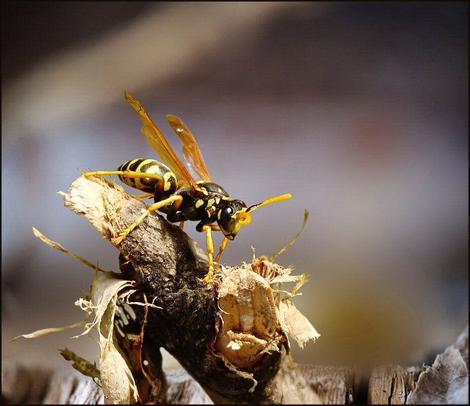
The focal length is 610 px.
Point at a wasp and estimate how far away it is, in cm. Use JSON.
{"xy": [182, 186], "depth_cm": 7.2}
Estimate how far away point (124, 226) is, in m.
0.066
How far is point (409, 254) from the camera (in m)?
0.092
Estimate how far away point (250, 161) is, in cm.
9.4
